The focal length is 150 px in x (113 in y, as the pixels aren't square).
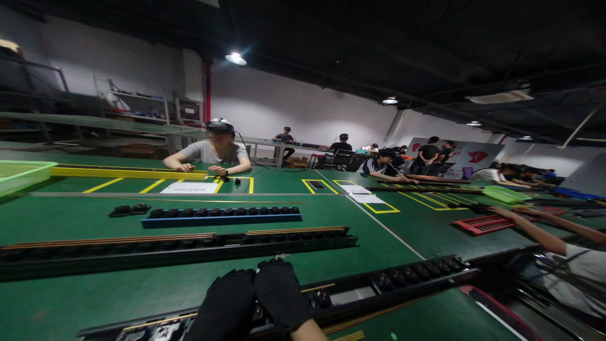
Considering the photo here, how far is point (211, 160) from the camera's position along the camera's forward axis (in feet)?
4.36

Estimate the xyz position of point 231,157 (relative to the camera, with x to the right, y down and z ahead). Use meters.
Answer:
(-0.689, -0.152, 1.355)

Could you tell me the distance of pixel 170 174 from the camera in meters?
0.83

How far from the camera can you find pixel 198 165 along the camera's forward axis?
52.61 inches

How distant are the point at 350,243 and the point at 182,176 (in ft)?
3.24

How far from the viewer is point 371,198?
1002mm

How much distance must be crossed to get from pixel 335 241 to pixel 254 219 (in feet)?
1.05

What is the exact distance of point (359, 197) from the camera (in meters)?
0.99

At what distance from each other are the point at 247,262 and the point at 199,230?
0.742ft

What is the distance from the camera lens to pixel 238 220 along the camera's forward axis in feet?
1.85

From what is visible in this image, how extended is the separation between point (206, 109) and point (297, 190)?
21.816ft

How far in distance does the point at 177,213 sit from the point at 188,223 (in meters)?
0.06

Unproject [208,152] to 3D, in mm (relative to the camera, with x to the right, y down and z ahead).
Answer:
(-847, -202, 1282)

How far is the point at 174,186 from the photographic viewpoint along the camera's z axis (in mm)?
791

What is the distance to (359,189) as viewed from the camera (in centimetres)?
114.5

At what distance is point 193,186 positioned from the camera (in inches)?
32.26

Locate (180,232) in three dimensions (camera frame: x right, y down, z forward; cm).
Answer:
(-41.6, 27.8, 48.9)

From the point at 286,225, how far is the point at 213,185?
1.849 ft
